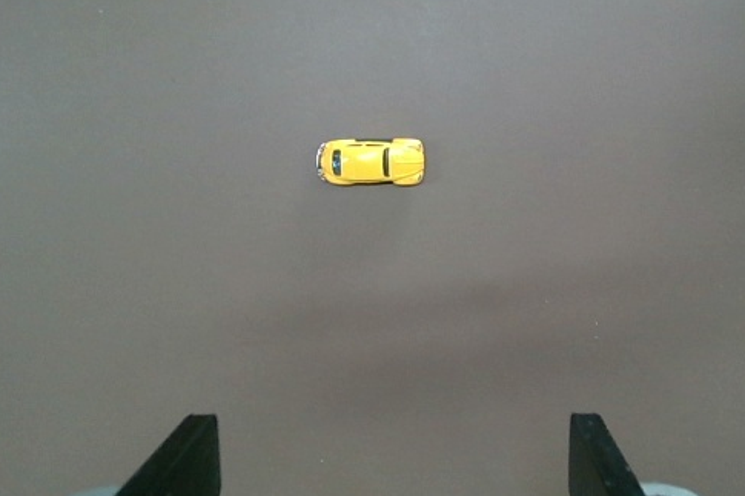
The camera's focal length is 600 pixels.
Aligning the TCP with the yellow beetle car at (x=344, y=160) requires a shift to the left.
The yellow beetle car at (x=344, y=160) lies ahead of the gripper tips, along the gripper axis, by 43.7 centimetres.
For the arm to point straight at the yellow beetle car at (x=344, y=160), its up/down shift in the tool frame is 6.2 centimetres up.
